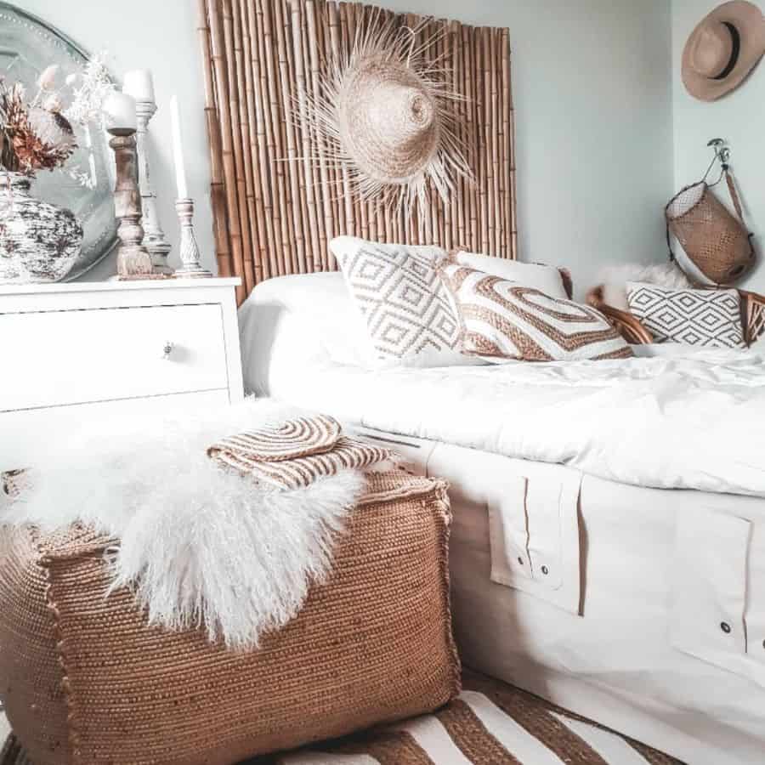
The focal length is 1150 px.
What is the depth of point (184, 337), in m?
2.846
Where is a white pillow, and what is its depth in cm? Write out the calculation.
Location: (401, 301)
Edges: (352, 236), (447, 365)
Apparent size = sqrt((447 - 352)^2 + (365 - 236)^2) = 160 px
Real size: about 42.5 cm
Distance from the camera = focal length * real size / apparent size = 1150 * 42.5 / 160 = 305.5 cm
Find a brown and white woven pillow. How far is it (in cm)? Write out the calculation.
Location: (527, 321)
Edges: (444, 282), (631, 354)
Apparent size = sqrt((631 - 444)^2 + (354 - 282)^2) = 200 px
Real size: about 52.1 cm
Distance from the camera = focal length * real size / apparent size = 1150 * 52.1 / 200 = 299.6 cm
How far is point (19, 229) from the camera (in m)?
2.725
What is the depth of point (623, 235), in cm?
433.2
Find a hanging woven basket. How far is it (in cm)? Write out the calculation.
Location: (711, 233)
Edges: (682, 189), (740, 278)
Apparent size = sqrt((740 - 682)^2 + (278 - 189)^2) = 106 px
Real size: about 38.4 cm
Distance from the camera = focal length * real size / apparent size = 1150 * 38.4 / 106 = 416.6 cm
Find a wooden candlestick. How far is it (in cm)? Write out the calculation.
Location: (149, 194)
Edges: (138, 100), (159, 272)
Apparent size = sqrt((159 - 138)^2 + (272 - 100)^2) = 173 px
Real size: about 46.3 cm
Distance from the camera = focal length * real size / apparent size = 1150 * 46.3 / 173 = 307.8 cm
